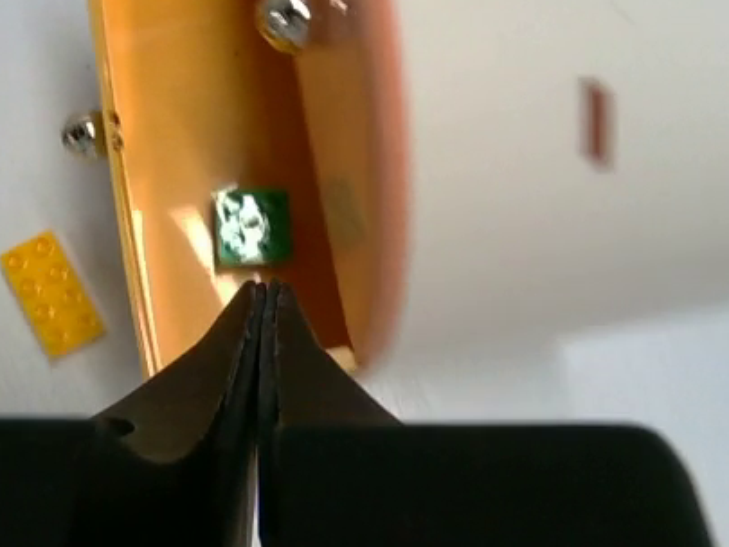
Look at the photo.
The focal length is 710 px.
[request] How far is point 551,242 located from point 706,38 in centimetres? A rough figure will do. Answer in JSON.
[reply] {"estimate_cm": 7}
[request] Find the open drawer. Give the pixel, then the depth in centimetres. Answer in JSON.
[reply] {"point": [171, 51], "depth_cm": 31}
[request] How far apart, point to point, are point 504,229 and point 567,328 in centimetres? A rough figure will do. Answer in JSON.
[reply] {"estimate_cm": 7}
